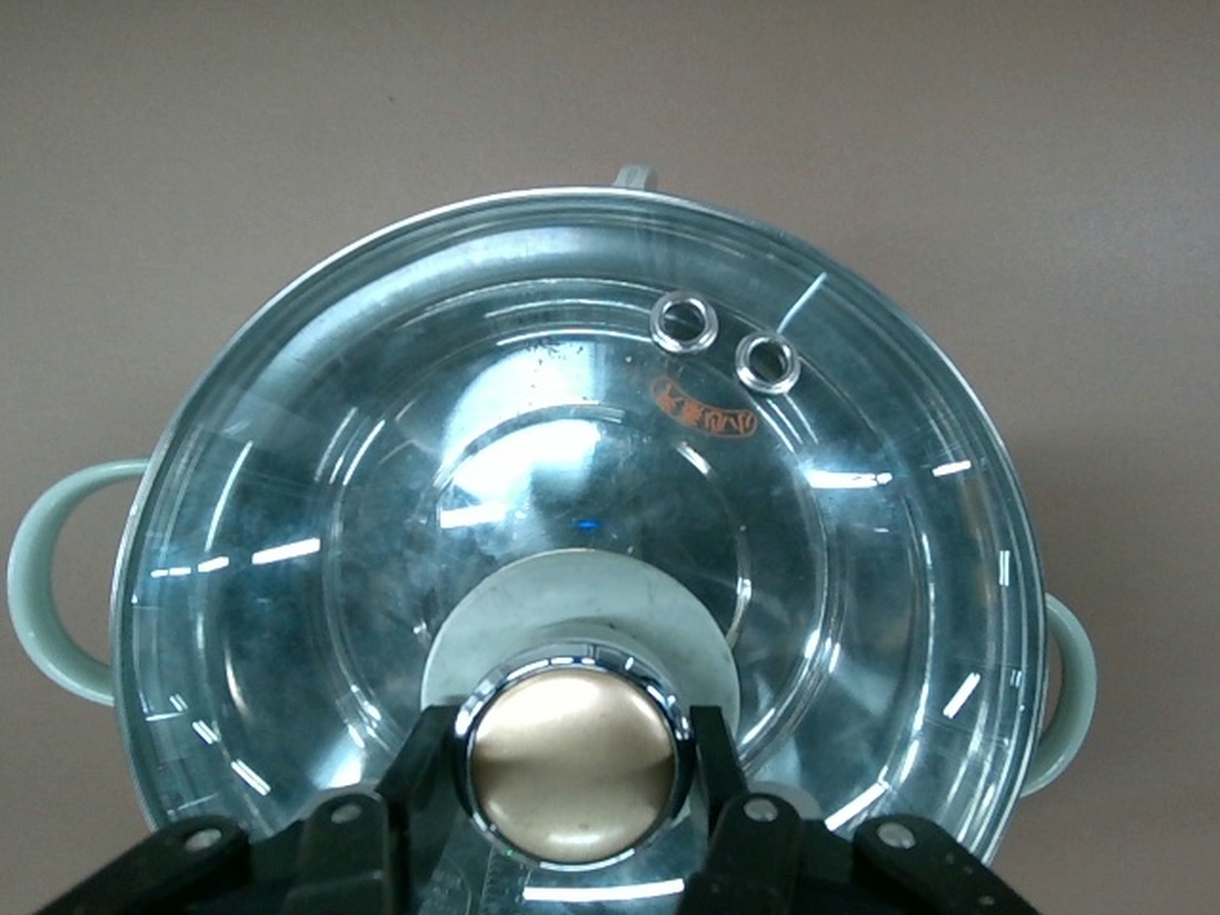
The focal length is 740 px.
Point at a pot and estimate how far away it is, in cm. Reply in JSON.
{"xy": [595, 437], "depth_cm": 18.8}
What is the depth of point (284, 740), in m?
0.200
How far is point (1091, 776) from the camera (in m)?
0.348
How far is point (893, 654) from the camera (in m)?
0.193
